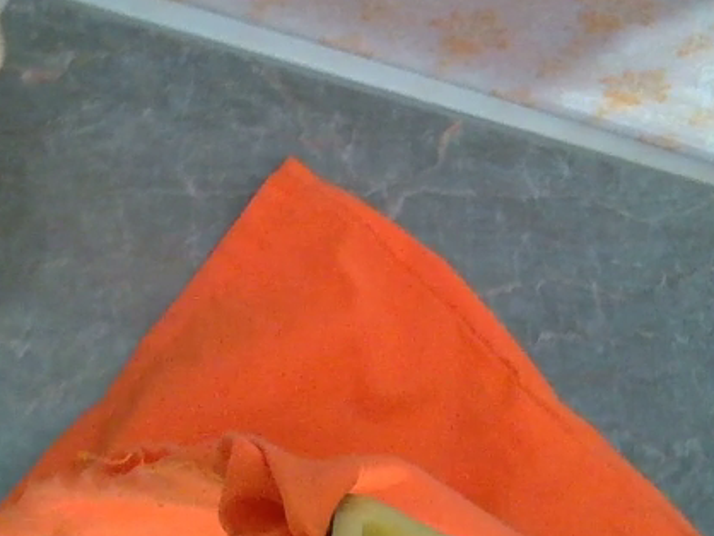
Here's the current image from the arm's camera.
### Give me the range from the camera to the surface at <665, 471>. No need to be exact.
About 49 cm.

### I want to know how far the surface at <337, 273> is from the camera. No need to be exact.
About 41 cm.

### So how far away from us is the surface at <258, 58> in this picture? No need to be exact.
About 46 cm.

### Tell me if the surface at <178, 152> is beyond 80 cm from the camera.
No.

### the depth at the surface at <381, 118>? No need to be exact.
About 48 cm.

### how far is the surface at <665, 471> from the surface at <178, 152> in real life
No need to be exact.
About 40 cm.

